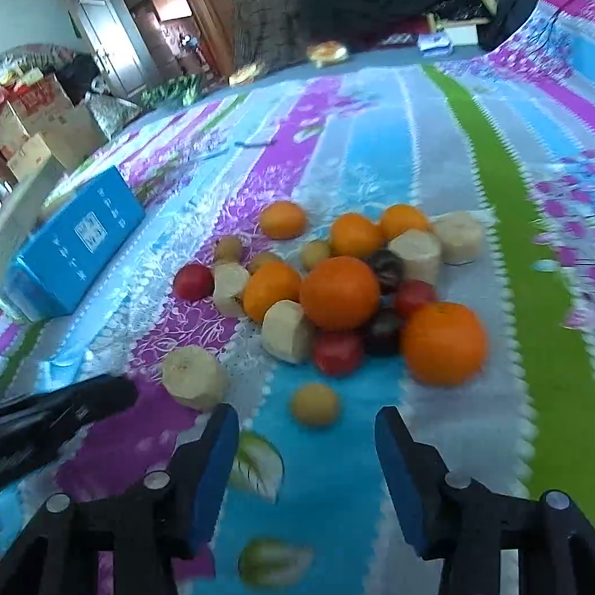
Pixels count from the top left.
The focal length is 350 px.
Operator: the small yellow fruit how wide
Robot: ~1.0 in.
Operator: Seen from the camera, which is farther off, the striped bedspread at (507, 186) or the small yellow fruit?
Robot: The striped bedspread.
Operator: What's the depth to the blue box?
Robot: ~11.8 in.
Operator: distance between the striped bedspread and the small yellow fruit at (314, 403)?
Robot: ~9.3 in.
